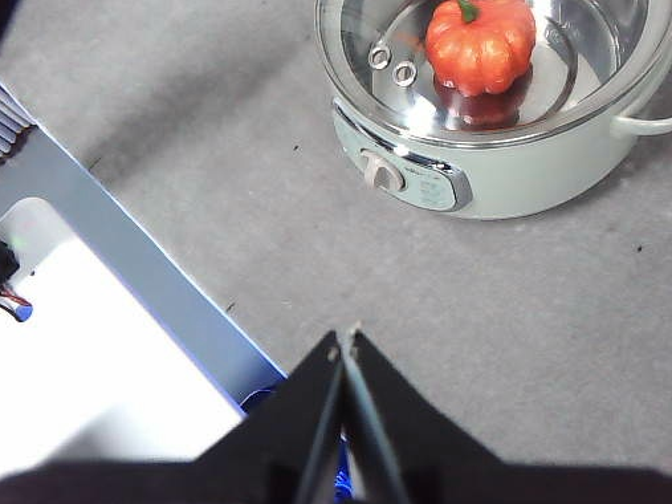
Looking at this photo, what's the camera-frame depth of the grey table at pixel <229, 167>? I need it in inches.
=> ~22.2 in.
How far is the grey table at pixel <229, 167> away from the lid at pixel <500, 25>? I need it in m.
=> ~0.274 m.
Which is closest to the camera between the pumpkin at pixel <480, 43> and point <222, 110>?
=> The pumpkin at pixel <480, 43>.
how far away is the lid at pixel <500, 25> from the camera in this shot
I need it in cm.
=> ~41.6 cm.
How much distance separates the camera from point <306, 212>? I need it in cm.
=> ~52.9 cm.
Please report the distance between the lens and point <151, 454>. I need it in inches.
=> ~19.4 in.
